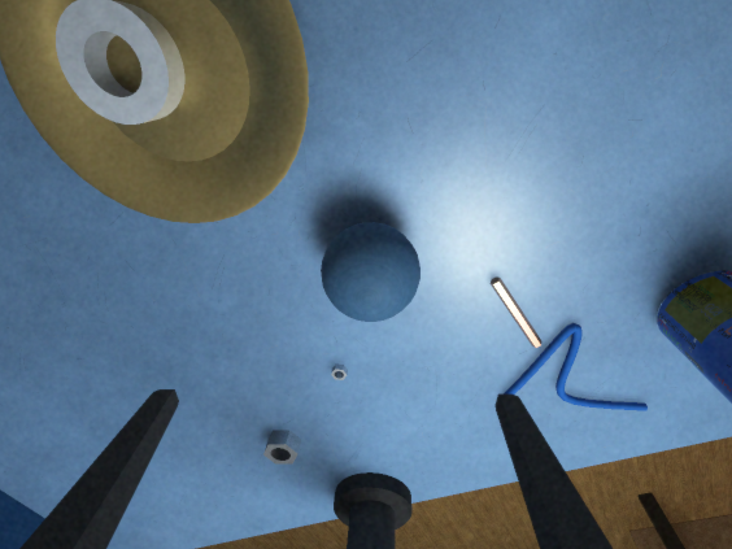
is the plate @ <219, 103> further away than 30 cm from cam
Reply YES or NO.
NO.

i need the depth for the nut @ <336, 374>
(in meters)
0.343 m or so.

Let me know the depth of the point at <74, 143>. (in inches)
Roughly 9.5 in.

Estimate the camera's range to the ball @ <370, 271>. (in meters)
It's about 0.220 m away.

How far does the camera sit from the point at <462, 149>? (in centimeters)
Maybe 24.3 cm.

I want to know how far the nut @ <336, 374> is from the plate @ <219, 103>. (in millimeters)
~235 mm

